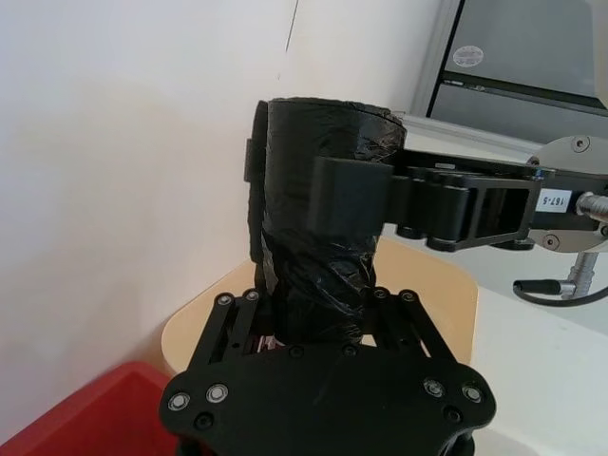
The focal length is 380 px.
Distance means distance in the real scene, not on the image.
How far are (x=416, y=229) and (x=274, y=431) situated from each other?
6.8cm

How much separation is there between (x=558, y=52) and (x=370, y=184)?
3.262 ft

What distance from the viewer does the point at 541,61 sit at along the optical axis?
858 mm

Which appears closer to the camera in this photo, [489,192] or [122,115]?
[489,192]

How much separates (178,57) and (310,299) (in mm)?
185

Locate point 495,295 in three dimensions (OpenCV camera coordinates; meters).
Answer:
(0.388, 0.134, 0.750)

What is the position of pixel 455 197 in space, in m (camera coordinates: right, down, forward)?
(0.038, -0.008, 0.093)

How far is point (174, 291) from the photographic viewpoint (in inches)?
12.86

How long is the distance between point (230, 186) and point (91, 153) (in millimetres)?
155

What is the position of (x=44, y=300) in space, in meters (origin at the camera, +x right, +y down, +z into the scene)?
(-0.148, 0.041, 0.211)

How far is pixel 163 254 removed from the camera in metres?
0.30

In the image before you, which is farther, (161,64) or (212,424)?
(161,64)

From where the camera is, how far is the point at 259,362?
11.4 centimetres

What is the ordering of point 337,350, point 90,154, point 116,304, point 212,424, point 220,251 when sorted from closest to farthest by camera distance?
point 212,424 < point 337,350 < point 90,154 < point 116,304 < point 220,251

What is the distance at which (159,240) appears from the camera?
285 mm

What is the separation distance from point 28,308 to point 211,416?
166mm

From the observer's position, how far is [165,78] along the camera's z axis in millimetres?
232

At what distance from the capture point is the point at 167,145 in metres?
0.26

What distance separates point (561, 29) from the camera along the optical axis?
826 millimetres

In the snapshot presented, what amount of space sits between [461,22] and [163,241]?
943 mm

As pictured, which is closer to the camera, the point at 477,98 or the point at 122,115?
the point at 122,115

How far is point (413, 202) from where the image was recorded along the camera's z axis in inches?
4.66

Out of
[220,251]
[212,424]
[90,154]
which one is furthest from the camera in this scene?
[220,251]
